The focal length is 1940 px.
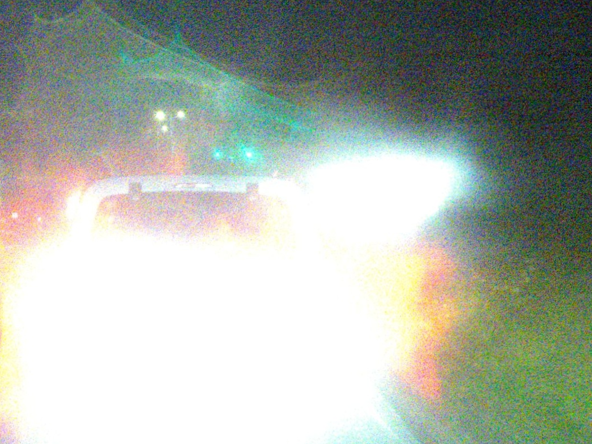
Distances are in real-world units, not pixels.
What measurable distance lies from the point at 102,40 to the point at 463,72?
3014 cm

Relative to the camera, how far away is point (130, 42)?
36.5 feet

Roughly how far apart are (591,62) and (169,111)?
2348 centimetres

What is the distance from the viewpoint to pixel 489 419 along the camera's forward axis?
1312cm

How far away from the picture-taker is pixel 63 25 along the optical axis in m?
11.2

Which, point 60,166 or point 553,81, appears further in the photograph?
point 553,81

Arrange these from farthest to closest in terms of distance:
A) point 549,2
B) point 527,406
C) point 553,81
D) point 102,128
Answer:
point 549,2 → point 553,81 → point 527,406 → point 102,128

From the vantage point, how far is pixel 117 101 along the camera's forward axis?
36.9ft

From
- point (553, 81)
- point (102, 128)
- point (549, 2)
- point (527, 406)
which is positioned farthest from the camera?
point (549, 2)

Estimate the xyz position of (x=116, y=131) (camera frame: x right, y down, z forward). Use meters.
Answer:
(-1.04, -0.52, 11.24)

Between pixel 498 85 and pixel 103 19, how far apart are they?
1187 inches

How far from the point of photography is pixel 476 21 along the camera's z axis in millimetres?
40678

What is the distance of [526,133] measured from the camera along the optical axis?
36.3 m

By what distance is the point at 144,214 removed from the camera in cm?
1118

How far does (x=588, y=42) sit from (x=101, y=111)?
23602mm

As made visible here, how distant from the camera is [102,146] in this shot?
36.7ft

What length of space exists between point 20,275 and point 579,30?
24.3 m

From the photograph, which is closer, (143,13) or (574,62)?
(143,13)

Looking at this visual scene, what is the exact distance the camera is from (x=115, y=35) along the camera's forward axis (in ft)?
36.4

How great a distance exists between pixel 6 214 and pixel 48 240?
0.30 metres

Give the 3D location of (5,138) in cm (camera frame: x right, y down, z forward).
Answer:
(-167, -48, 1113)

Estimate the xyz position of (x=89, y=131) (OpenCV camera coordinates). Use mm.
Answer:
(-1194, -520, 11196)
